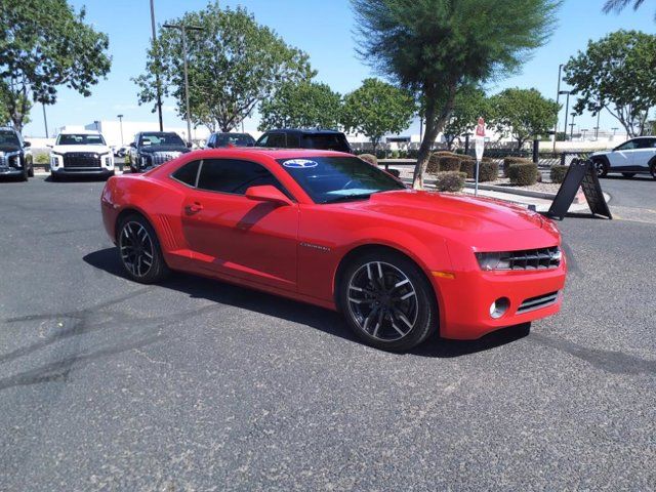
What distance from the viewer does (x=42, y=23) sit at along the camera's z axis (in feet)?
89.4

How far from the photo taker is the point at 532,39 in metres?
15.9

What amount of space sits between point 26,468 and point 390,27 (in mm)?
15965

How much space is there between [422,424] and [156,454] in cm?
138

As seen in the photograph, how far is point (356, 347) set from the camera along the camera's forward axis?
4105mm

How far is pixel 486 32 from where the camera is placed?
50.7 feet

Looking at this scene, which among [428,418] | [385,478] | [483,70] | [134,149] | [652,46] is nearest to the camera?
[385,478]

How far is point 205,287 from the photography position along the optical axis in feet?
18.9

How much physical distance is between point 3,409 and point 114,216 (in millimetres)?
3157

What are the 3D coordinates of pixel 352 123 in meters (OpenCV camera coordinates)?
(2.62, -13.33, 61.28)

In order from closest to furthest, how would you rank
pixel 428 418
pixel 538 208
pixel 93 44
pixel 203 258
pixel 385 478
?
pixel 385 478, pixel 428 418, pixel 203 258, pixel 538 208, pixel 93 44

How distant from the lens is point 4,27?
1045 inches

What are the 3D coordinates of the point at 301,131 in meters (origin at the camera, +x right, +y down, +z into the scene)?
(-0.71, -3.08, 15.19)

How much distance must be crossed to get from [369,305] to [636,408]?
5.82 ft

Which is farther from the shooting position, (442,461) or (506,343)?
(506,343)

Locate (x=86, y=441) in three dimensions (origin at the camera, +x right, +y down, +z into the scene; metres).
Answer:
(-1.24, 1.00, 2.88)

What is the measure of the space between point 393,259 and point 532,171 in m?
15.5

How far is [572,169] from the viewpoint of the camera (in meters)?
10.4

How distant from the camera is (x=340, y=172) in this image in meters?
5.12

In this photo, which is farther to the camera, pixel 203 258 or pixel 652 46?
pixel 652 46

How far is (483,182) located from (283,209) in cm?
1629

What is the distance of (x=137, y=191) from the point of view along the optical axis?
229 inches

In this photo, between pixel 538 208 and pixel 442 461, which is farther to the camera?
pixel 538 208
